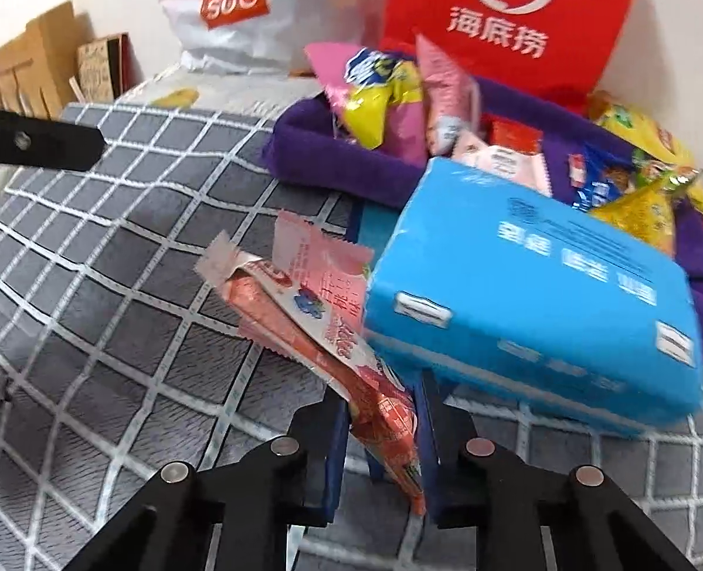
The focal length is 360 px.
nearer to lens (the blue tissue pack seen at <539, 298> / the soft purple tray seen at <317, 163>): The blue tissue pack.
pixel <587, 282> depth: 12 cm.
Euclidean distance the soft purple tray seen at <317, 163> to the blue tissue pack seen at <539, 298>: 14 cm.
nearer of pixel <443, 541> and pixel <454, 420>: Pixel <454, 420>.
